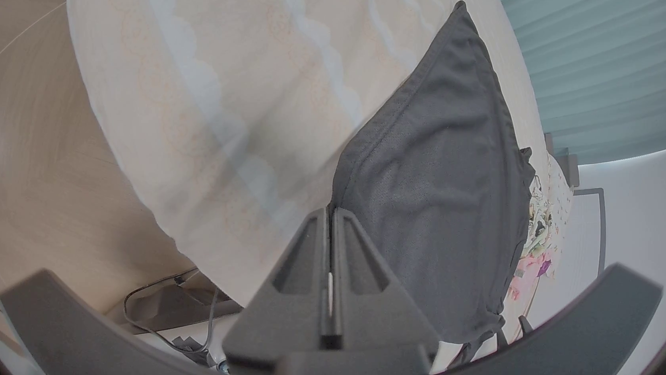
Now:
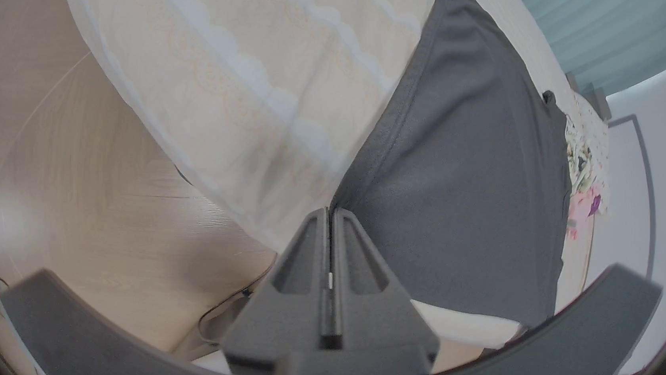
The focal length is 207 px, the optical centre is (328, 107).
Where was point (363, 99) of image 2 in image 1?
[328, 143]
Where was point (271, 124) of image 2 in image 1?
[211, 153]
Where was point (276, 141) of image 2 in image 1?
[213, 175]
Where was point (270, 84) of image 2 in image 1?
[221, 105]
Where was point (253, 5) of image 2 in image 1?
[230, 1]
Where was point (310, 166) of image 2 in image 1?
[247, 211]
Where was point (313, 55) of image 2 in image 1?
[283, 79]
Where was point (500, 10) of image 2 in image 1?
[500, 61]
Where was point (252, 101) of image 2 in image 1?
[195, 122]
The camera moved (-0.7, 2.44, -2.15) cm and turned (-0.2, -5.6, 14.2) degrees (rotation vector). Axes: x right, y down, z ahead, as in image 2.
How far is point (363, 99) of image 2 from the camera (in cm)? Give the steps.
Match in image 1: (328, 143)
Lens distortion: small
With the camera's turn undone = (328, 143) rotated by (0.2, 5.6, -14.2) degrees = (357, 139)
Shift in y = 139 - 99 = 40 px
Pixels from centre = 139 - 107 = 32 px
Depth = (focal length * move down - pixels from centre * move ahead) / shift = (207 * 2.44 - 32 * (-2.15)) / 40 = (505.08 - (-68.8)) / 40 = 573.88 / 40 = 14.3 cm
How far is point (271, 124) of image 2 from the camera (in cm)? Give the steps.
Match in image 1: (211, 153)
Lens distortion: too large to triangulate
Estimated depth: about 11.6 cm
